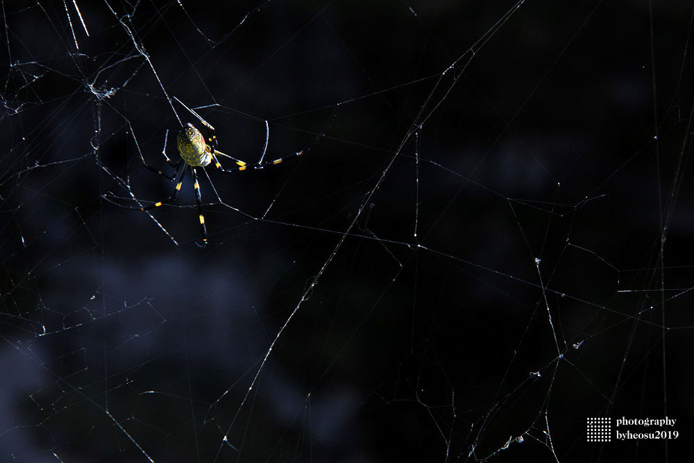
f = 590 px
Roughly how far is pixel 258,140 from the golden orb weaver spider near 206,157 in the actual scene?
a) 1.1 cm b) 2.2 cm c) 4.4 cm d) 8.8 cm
b
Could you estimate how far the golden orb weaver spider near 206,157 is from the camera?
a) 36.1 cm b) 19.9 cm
b
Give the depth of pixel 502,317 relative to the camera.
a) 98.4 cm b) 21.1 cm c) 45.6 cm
b
